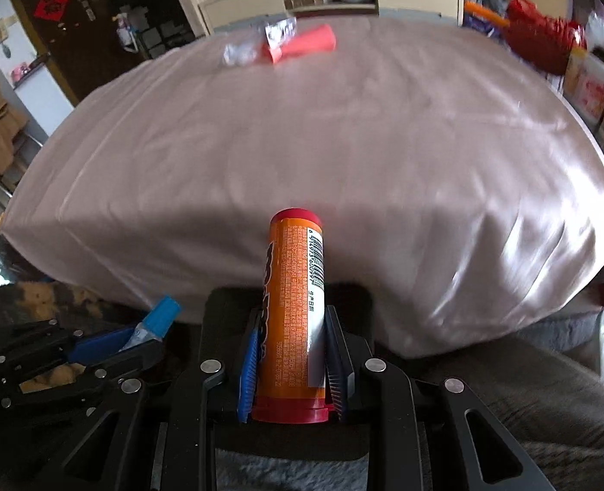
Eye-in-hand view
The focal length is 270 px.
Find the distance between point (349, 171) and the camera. 16 centimeters
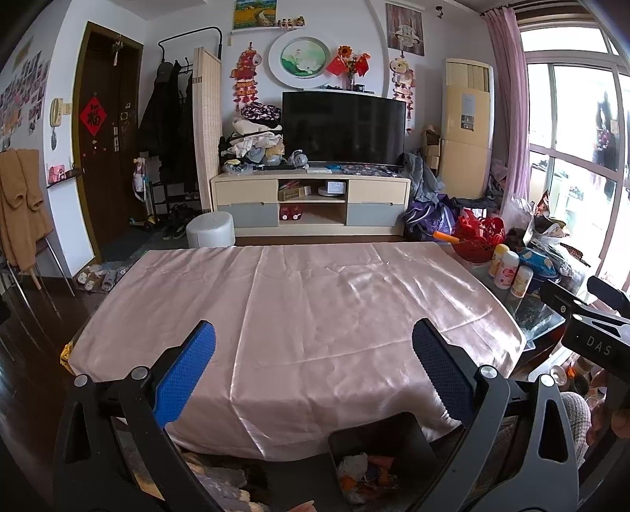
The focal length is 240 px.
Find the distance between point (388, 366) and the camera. 36 centimeters
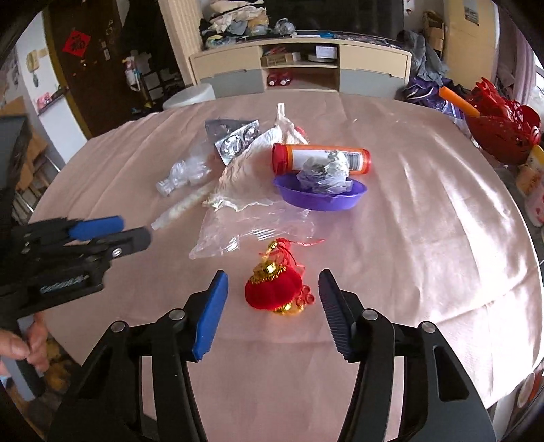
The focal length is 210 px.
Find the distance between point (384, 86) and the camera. 101 centimeters
